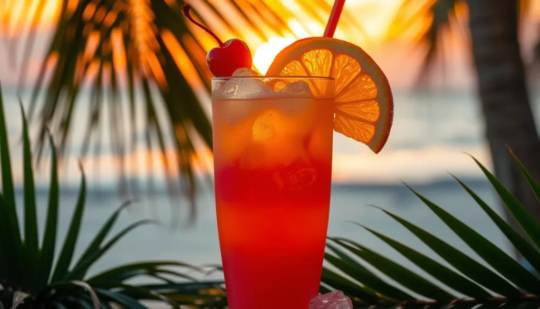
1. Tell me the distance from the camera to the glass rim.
554mm.
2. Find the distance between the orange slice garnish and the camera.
575mm.
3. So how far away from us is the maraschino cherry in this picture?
559mm.
